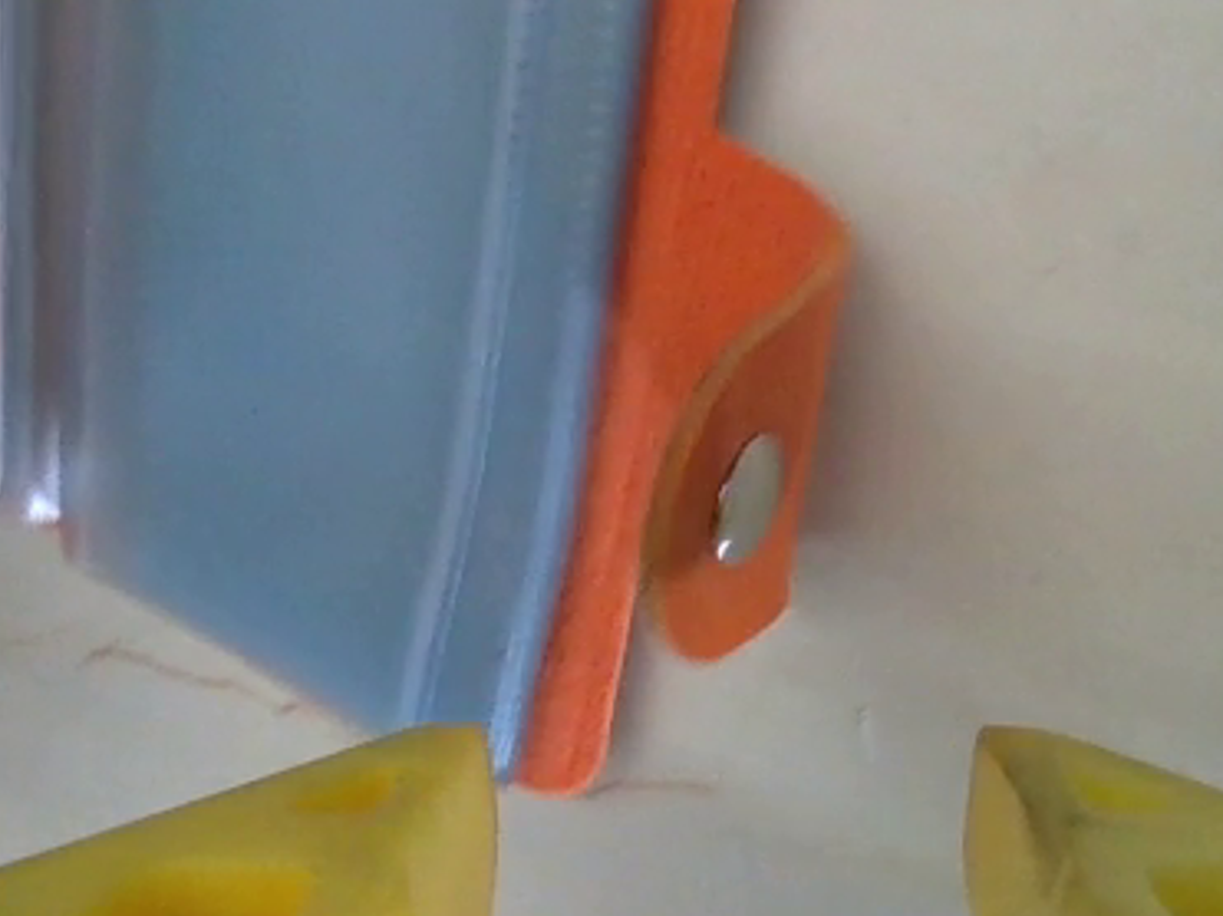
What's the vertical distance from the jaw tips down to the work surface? approx. 3.0 centimetres
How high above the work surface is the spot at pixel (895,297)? approx. 0.0 centimetres
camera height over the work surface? approx. 10.5 centimetres
